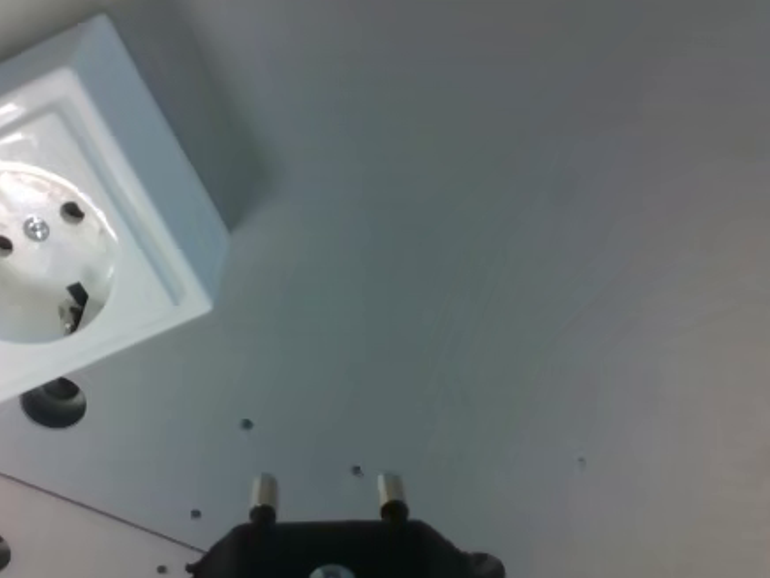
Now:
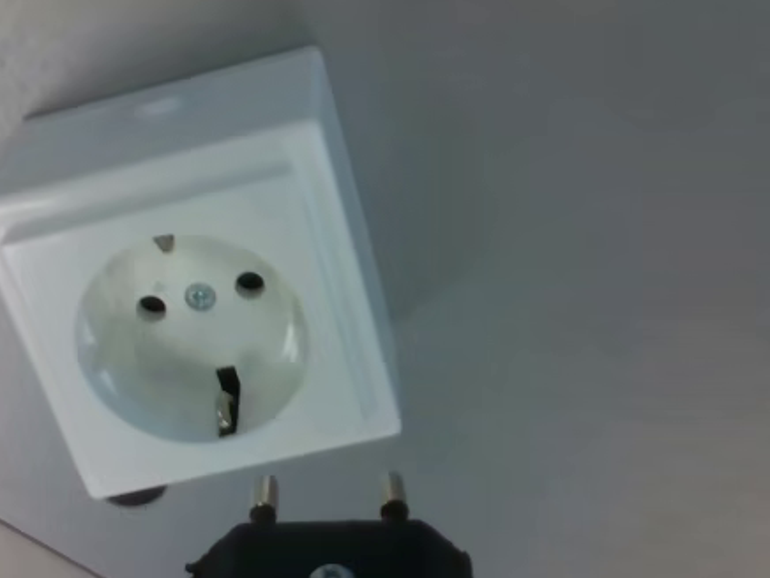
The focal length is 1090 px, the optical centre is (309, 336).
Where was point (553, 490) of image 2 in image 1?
[406, 353]
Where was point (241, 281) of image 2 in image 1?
[65, 211]
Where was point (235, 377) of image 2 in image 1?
[82, 290]
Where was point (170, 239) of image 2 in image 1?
out of view
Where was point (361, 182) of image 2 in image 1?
[171, 119]
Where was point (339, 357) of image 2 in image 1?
[138, 253]
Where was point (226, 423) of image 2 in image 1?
[69, 324]
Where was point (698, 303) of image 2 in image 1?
[478, 168]
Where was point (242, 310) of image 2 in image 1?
[72, 234]
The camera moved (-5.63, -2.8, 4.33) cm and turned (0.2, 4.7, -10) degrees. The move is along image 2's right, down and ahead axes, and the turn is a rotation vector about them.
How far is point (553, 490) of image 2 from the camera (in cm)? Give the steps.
In image 1: (406, 353)
Lens distortion: small
Corrected for the turn = (406, 353) rotated by (-0.2, -4.7, 10) degrees = (312, 365)
Disparity in x = 312 − 553 = -241 px
Pixels from centre = 312 − 309 = 3 px
Depth = (focal length × move right − pixels from centre × move ahead) ÷ disparity = (1090 × (-5.63) − 3 × 4.33) ÷ (-241) = (-6136.7 − 12.99) ÷ (-241) = -6149.69 ÷ (-241) = 25.5 cm
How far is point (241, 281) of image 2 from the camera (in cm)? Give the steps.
In image 1: (65, 211)
Lens distortion: small
Corrected for the turn = (65, 211) rotated by (-0.2, -4.7, 10) degrees = (-4, 163)
Disparity in x = -4 − 241 = -245 px
Pixels from centre = -4 − 309 = -313 px
Depth = (focal length × move right − pixels from centre × move ahead) ÷ disparity = (1090 × (-5.63) − (-313) × 4.33) ÷ (-245) = (-6136.7 − (-1355.29)) ÷ (-245) = -4781.41 ÷ (-245) = 19.5 cm
